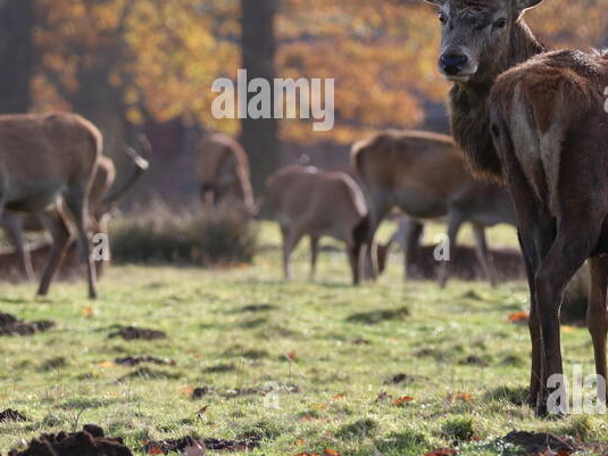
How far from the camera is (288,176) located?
19.7 m

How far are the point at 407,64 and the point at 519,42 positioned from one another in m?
28.1

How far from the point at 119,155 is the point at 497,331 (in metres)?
26.8

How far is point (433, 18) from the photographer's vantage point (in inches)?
1402

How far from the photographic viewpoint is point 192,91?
123ft

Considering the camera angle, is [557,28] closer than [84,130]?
No

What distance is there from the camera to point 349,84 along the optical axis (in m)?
36.5

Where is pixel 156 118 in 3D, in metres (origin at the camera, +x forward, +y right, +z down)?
(41.88, -3.35, -2.47)

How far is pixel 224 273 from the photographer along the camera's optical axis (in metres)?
19.2

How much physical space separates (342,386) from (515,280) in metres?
9.01

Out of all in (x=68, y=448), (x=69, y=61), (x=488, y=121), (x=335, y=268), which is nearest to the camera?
(x=68, y=448)

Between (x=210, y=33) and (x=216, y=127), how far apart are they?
2.25 m

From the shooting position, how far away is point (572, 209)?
25.3ft

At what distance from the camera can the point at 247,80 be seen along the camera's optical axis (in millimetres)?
33127

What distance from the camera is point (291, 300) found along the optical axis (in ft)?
48.6

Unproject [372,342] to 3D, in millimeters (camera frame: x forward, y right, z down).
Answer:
(11790, 432, 726)

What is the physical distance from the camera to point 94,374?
1012 centimetres

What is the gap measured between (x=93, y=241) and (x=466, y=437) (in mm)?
10511

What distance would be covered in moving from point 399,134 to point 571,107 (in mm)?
10336

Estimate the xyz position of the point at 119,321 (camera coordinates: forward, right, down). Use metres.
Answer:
(13.02, -1.29, 0.65)

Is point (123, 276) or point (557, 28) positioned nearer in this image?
point (123, 276)

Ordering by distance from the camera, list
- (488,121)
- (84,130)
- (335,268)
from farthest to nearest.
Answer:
1. (335,268)
2. (84,130)
3. (488,121)
